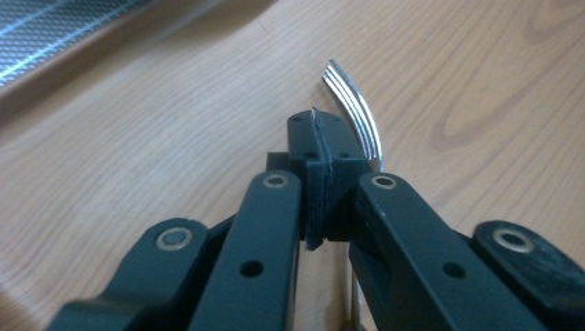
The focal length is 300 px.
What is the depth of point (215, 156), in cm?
11.6
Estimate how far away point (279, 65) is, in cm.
12.9
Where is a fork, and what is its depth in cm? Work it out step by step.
Pixel: (355, 115)
Edges: (328, 62), (383, 161)
Size in the image = √((383 − 328)² + (161 − 62)²) = 113 px
Physical size ≈ 5.1 cm
Depth = focal length × physical size ÷ size in the image = 300 × 5.1 ÷ 113 = 13.5 cm
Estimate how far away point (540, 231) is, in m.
0.157
